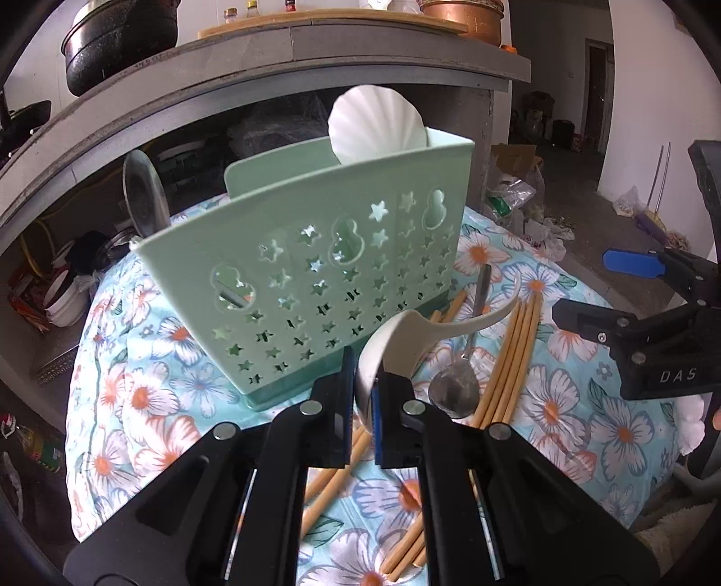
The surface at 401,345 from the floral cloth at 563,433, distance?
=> ~142 mm
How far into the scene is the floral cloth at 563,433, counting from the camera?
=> ~131 mm
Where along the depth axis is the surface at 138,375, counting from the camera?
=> ~165 mm
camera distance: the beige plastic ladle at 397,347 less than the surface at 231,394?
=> yep
